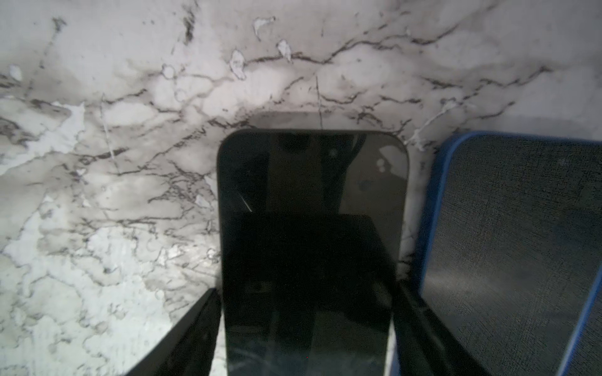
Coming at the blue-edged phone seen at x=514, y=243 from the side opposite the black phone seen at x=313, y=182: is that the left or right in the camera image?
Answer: Right.
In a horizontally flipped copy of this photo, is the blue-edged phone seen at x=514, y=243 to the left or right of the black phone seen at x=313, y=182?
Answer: Left.
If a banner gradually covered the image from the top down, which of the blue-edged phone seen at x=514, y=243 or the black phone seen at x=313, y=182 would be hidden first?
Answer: The black phone.
